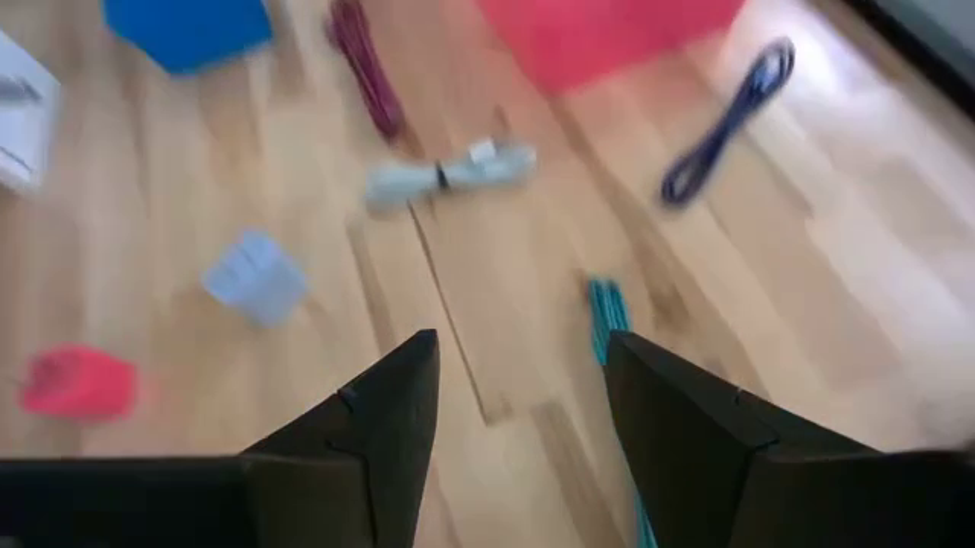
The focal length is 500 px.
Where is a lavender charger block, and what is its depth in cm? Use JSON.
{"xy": [255, 280], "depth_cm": 27.1}
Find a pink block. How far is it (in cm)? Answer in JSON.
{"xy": [573, 38], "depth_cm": 31.0}
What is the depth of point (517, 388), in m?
0.27
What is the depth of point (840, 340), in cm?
26.8
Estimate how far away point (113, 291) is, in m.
0.33
